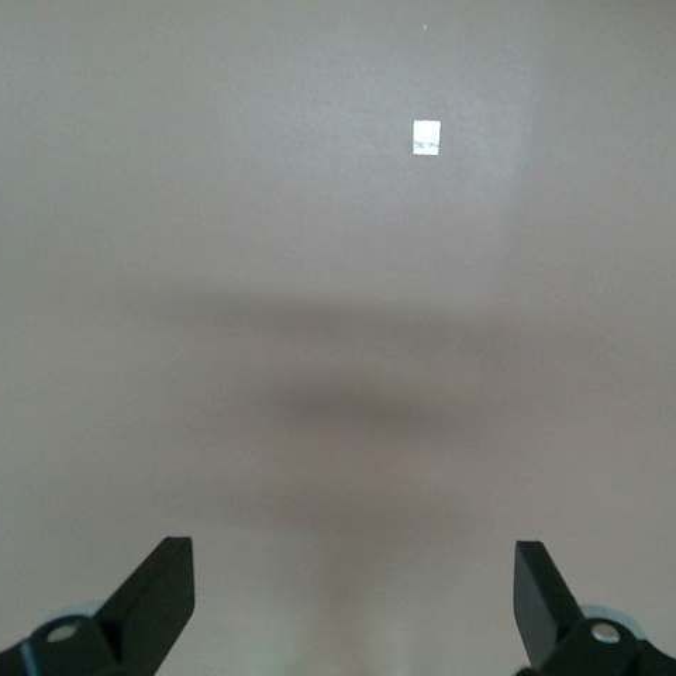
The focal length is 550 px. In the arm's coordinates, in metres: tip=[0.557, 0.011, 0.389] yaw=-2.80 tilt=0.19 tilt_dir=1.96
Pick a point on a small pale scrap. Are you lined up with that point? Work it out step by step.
Small pale scrap: at (424, 127)
Going straight down, the gripper lands at: (375, 298)
Offset right in the image ≈ 0.049 m
Offset up in the image ≈ 0.159 m
Image right, in the arm's axes = (cos(yaw), sin(yaw)) = (cos(-2.80), sin(-2.80)) = (-0.942, -0.335)
Image up, in the arm's axes = (-sin(yaw), cos(yaw)) = (0.335, -0.942)
Move = offset right * image right + offset up * image up = 0.049 * (-0.942, -0.335) + 0.159 * (0.335, -0.942) = (0.007, -0.166) m
Target = tip + move = (0.557, 0.011) + (0.007, -0.166) = (0.564, -0.155) m
Distance to move = sqrt(0.007^2 + (-0.166)^2) = 0.166 m
Lined up (within 0.02 m)? 0.166 >= 0.02, so no
